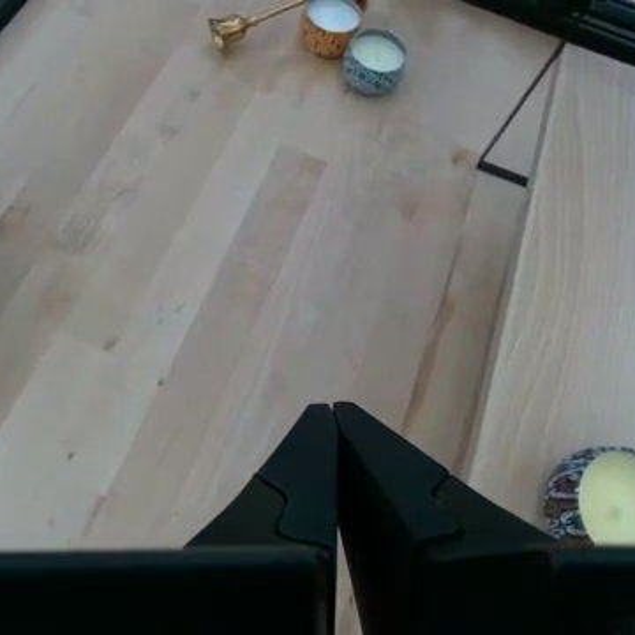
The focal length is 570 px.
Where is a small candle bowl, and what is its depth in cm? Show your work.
Location: (376, 59)
Edges: (346, 56), (403, 70)
Apparent span = √((403 - 346)² + (70 - 56)²) = 59 px
True span ≈ 5.8 cm
Depth = focal length × true span / apparent span = 570 × 5.8 / 59 = 56.0 cm
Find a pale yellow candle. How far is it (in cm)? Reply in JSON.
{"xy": [630, 510], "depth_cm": 26.4}
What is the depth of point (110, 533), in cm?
39.9
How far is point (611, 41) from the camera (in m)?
0.64
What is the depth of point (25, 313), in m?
0.45
